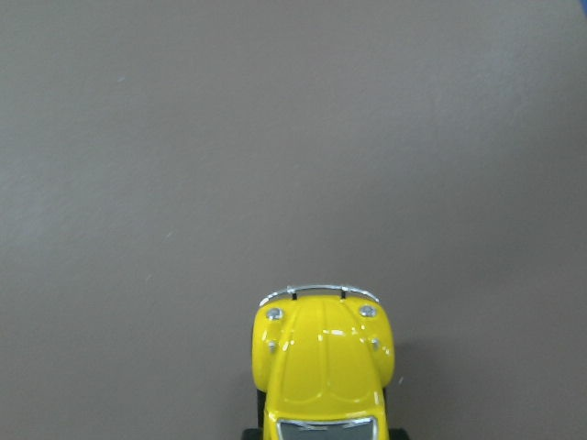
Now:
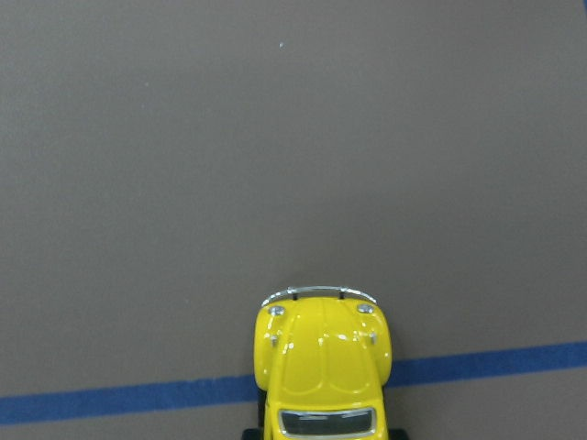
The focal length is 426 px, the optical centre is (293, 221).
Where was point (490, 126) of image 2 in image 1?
out of view
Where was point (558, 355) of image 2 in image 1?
out of view
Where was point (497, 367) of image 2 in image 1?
out of view
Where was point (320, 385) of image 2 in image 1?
moved
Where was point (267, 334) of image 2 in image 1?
moved
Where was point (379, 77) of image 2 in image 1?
[510, 365]
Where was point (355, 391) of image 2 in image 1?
moved
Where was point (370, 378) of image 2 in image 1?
moved
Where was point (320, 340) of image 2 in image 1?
moved
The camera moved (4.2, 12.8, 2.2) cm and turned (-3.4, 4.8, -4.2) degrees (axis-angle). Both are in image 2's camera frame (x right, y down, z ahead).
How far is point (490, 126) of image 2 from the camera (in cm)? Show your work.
Same point in image 1: out of view, so can't triangulate
Depth ≈ 19.1 cm
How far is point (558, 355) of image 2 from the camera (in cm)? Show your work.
Same point in image 1: out of view, so can't triangulate
Depth ≈ 17.5 cm
